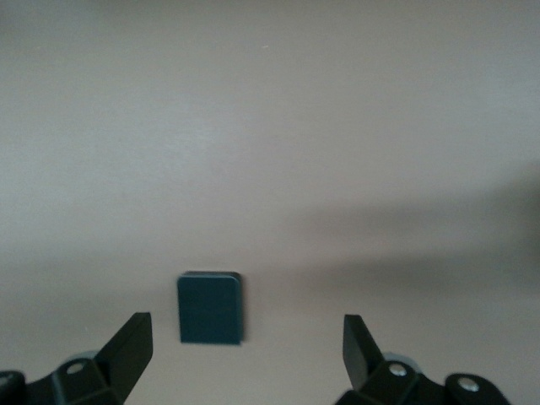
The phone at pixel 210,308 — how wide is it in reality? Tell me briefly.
The phone at pixel 210,308: about 7.4 centimetres.

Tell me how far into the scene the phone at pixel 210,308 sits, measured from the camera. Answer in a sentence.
Its depth is about 36.9 centimetres.

